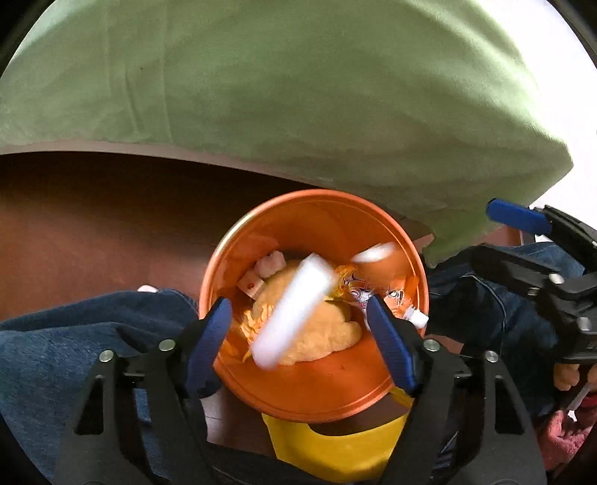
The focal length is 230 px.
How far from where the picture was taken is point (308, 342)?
0.320 m

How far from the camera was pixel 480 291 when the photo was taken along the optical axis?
220mm

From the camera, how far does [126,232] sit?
1.359 ft

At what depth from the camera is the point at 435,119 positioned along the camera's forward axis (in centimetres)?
13.8

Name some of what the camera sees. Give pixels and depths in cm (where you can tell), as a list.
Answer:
- yellow stool (336,444)
- orange bucket (317,224): 29.4 cm
- white foam roll (295,310): 25.9 cm

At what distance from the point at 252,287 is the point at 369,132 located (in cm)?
28.7

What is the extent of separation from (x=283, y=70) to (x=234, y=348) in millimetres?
274

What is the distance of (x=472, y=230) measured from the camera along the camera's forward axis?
254mm

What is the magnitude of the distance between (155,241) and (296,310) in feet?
1.182

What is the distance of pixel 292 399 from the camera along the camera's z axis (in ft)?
0.668

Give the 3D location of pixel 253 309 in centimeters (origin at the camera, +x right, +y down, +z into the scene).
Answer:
(-7.1, 10.2, 33.8)

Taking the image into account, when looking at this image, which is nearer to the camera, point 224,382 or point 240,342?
point 224,382

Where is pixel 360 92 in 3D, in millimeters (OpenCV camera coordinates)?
(44, -109, 137)

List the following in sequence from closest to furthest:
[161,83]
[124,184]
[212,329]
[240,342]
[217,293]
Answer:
[212,329], [161,83], [217,293], [240,342], [124,184]

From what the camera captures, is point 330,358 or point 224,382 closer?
point 224,382

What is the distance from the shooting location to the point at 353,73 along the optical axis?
0.124 m

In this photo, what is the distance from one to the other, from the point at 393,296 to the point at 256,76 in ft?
0.938

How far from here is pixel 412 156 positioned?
185 mm
